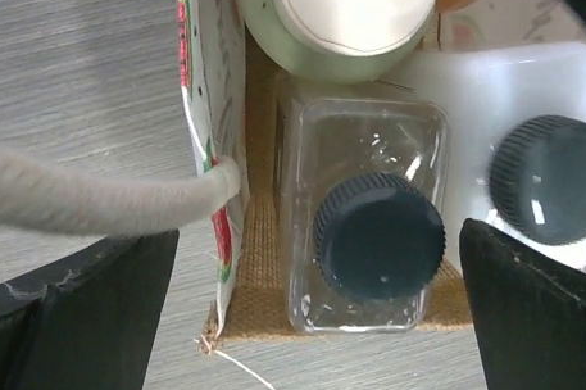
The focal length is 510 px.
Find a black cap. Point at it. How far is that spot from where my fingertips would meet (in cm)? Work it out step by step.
Where the fingertips would meet: pixel (317, 226), depth ≈ 14.9 cm
Black cap: pixel (377, 230), depth ≈ 12.9 cm
Ahead = object depth - fingertip depth = 12.9 - 14.9 = -2.0 cm
Right of the fingertips ≈ 1.6 cm
Down from the fingertips ≈ -0.1 cm
Straight-line distance = sqrt(ahead^2 + right^2 + down^2) = sqrt((-2.0)^2 + 1.6^2 + (-0.1)^2) = 2.6 cm
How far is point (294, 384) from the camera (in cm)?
34.6
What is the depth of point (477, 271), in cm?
13.4
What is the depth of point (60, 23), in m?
0.270
